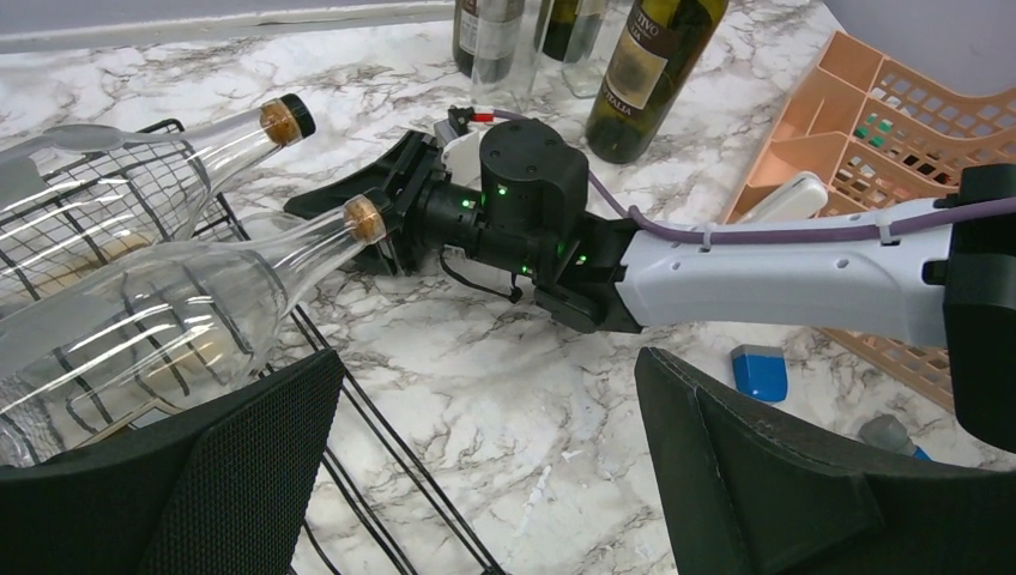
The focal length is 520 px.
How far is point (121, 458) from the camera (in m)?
0.071
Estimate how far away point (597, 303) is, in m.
0.374
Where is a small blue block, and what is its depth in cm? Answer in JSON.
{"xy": [760, 365], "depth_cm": 47.5}
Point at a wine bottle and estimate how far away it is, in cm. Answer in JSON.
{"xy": [495, 47], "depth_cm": 54.6}
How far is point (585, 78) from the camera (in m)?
0.628
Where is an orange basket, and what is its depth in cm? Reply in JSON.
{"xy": [887, 134], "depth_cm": 57.8}
